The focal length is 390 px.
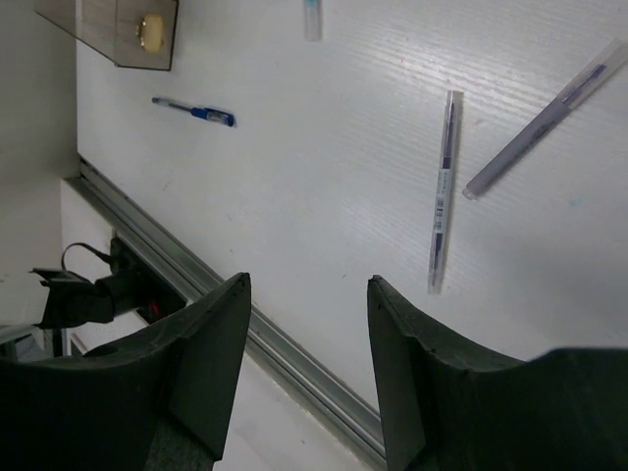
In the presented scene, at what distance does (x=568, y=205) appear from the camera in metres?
0.24

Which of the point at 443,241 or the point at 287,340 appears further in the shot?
the point at 287,340

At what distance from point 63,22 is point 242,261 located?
447mm

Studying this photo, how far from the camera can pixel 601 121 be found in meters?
0.22

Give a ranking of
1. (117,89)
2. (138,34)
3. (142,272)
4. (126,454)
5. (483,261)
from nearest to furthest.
(126,454), (483,261), (138,34), (117,89), (142,272)

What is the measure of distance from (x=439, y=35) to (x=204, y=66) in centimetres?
26.3

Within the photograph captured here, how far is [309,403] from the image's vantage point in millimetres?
435

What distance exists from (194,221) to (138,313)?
24.1 centimetres

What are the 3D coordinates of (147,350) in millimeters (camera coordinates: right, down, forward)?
(-34, 23, 74)

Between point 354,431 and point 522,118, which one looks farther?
point 354,431

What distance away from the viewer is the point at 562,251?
0.25m

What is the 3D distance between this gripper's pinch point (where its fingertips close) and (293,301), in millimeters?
270

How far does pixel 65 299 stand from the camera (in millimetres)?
482

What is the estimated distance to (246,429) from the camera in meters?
0.52

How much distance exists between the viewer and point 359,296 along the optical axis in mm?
358

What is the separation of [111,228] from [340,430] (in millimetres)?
476

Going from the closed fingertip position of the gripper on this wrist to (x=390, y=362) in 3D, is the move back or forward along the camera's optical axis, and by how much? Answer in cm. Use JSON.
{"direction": "back", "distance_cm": 5.6}

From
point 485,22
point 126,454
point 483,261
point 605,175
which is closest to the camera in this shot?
point 126,454

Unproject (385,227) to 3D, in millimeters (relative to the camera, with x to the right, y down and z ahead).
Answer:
(53, -5, 325)

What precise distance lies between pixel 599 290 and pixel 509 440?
0.25 m

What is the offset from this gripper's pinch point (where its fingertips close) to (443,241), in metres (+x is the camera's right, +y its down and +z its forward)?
(0.098, -0.012, 0.146)

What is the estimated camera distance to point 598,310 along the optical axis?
24.4cm

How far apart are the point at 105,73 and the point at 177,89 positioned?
17.7 cm

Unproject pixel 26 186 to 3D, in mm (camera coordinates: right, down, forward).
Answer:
(-524, -81, 674)

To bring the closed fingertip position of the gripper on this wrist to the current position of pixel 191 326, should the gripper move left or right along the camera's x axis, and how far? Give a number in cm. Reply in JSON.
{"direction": "left", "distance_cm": 2.5}

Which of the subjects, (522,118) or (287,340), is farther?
(287,340)

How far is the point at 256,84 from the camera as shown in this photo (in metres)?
0.38
